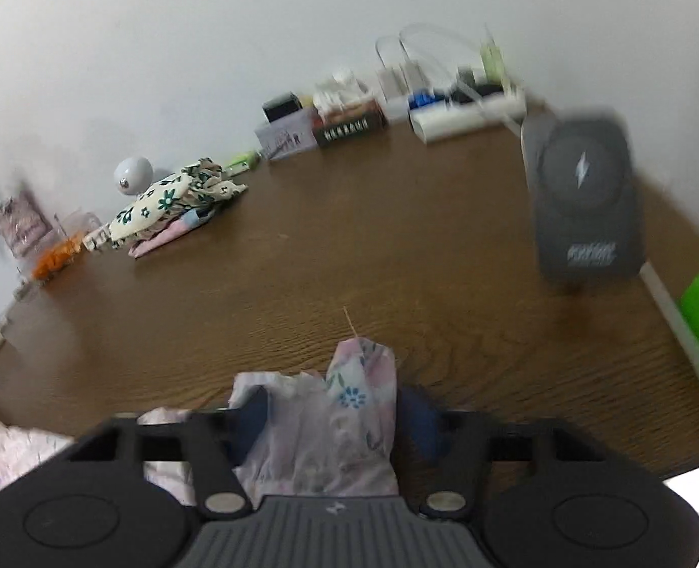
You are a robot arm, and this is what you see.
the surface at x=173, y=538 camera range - 0.042 metres.
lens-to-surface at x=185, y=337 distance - 0.293 metres.
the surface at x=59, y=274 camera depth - 0.724 metres.
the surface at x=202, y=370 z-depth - 0.251 metres.
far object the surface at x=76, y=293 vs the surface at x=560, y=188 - The surface at x=76, y=293.
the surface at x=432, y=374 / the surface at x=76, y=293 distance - 0.624 metres.
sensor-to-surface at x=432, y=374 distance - 0.188 metres.
